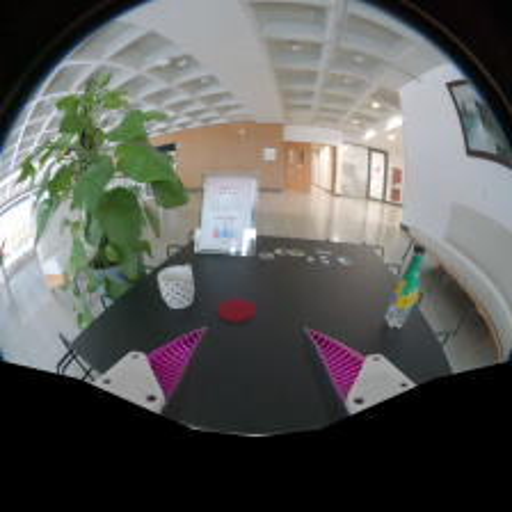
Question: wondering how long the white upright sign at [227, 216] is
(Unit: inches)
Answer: 12.5in

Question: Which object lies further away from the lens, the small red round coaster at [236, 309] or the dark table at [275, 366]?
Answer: the small red round coaster

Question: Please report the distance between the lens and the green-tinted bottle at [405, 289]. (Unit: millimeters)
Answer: 344mm

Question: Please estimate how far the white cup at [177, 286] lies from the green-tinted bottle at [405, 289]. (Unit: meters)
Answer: 0.519m

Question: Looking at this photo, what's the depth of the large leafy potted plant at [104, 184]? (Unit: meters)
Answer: 0.388m

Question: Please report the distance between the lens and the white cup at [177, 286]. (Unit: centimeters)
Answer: 43.2cm

